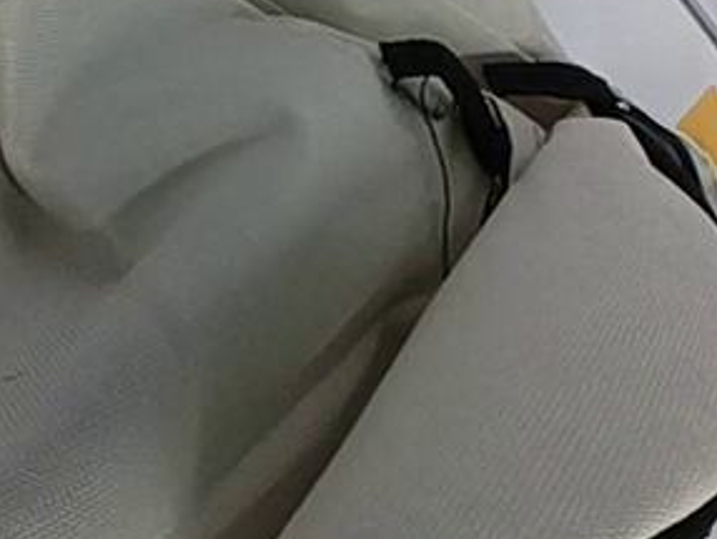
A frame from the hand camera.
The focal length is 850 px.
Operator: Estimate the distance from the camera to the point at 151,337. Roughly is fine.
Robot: Around 20 cm.
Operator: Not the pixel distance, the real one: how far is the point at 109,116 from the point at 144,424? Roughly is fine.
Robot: roughly 8 cm
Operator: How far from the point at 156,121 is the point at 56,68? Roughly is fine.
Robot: It comes to 3 cm.
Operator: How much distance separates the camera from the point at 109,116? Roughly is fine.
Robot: The depth is 21 cm.
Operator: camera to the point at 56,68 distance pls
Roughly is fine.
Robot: Around 20 cm.
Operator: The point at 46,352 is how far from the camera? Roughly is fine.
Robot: Depth: 19 cm.
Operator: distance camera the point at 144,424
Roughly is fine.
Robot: Roughly 20 cm.
